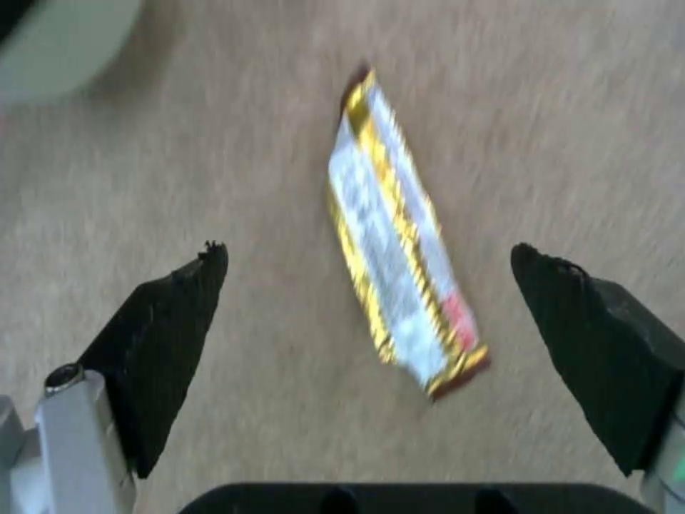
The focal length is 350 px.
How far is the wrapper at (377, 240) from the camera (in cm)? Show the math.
Physical size ≈ 7.5 cm
Edges: (343, 254), (436, 219)
Size in pixels = √((436 - 343)² + (254 - 219)²) = 99 px
Distance = focal length · physical size / size in pixels = 350 · 7.5 / 99 = 26.5 cm
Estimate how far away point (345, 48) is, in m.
0.32
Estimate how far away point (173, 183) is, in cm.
32.2
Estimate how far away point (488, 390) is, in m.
0.26
